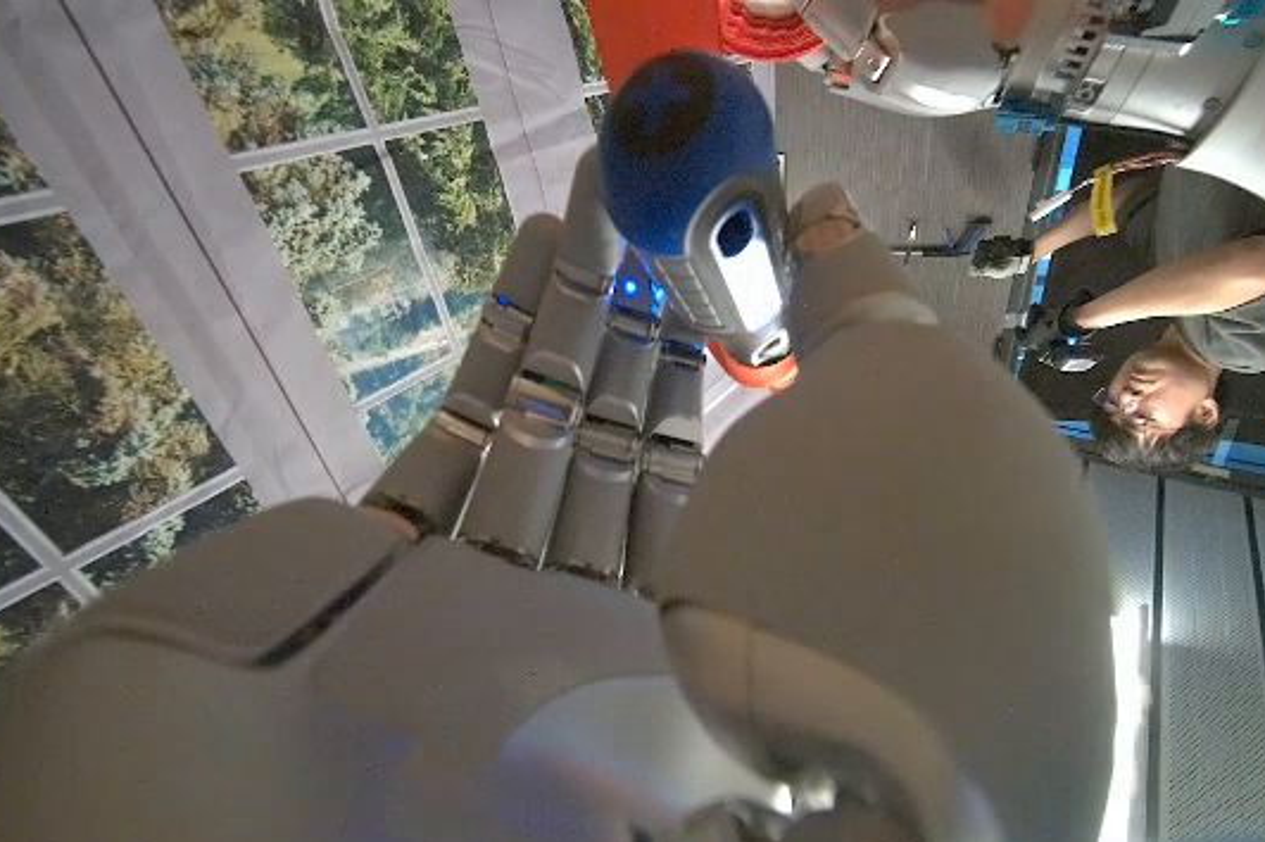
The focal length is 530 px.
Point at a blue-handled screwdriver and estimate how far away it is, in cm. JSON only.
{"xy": [700, 217], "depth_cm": 8.9}
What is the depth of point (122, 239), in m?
0.359
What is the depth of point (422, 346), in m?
0.538
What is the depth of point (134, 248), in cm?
36.4
